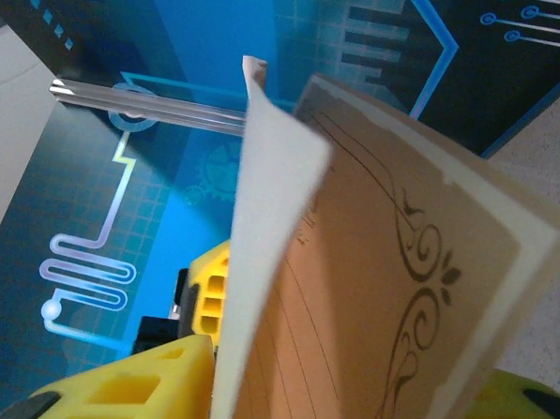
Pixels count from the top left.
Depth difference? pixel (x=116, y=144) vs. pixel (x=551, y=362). About 44.1 cm.
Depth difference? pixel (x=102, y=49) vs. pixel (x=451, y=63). About 17.8 cm.
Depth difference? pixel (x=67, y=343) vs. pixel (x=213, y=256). About 47.6 cm.
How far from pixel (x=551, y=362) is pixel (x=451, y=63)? Looks like 40.8 cm.
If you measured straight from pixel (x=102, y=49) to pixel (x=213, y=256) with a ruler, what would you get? Best guess: 66.8 cm.
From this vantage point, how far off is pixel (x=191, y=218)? Estimated at 76.5 cm.
